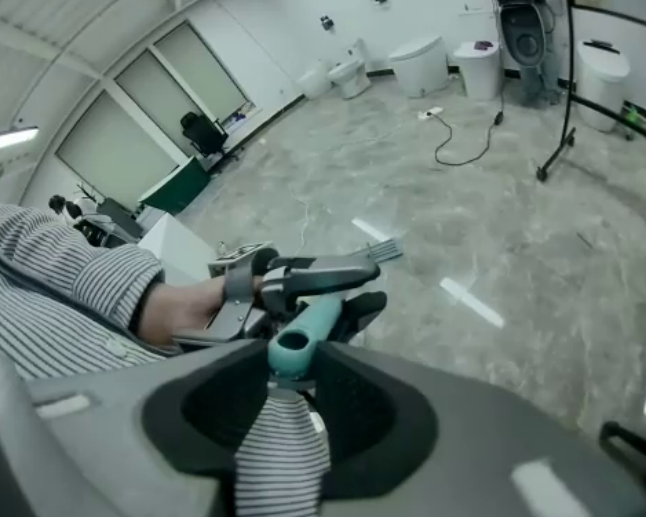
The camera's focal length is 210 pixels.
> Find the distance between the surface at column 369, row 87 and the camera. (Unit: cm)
The camera is 245.8 cm from the surface at column 369, row 87.
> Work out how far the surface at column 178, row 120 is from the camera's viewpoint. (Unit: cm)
Its depth is about 276.4 cm.
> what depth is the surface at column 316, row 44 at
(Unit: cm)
I'd say 266.9 cm.
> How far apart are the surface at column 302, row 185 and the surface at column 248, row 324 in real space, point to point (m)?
About 1.744 m.
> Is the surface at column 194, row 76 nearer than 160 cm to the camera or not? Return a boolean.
False
